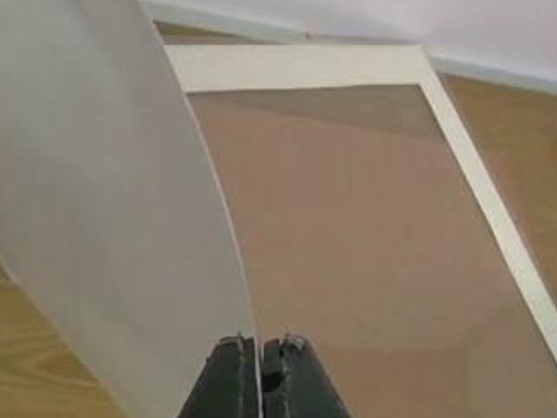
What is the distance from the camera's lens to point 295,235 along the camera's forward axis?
0.51 m

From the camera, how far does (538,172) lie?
632 millimetres

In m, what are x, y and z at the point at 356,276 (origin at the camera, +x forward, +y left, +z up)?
(0.509, -0.057, -0.048)

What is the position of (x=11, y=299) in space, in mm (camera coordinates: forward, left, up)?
(421, 164, -55)

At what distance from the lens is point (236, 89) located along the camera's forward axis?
1.819ft

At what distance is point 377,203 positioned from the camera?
0.55 meters

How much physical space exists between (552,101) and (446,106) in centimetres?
13.8

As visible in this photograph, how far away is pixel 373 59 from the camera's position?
0.63 metres

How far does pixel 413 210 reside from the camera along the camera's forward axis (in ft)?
1.82

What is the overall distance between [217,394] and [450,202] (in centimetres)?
51.9

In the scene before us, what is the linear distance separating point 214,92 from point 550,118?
13.70 inches

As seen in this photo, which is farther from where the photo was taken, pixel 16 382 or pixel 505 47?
pixel 505 47

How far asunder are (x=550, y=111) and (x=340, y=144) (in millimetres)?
254

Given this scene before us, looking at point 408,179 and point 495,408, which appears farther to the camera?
point 408,179

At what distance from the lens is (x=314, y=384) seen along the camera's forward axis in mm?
81

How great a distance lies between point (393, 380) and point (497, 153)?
25.4 centimetres

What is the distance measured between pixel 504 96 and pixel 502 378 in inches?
11.34

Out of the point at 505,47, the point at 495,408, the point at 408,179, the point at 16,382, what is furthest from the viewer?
the point at 505,47

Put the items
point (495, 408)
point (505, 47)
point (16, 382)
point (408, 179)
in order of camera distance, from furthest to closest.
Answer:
1. point (505, 47)
2. point (408, 179)
3. point (495, 408)
4. point (16, 382)

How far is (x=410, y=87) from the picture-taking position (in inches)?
24.65

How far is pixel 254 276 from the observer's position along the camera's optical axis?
0.48m

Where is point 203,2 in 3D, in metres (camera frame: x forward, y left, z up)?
(0.581, 0.066, 0.181)
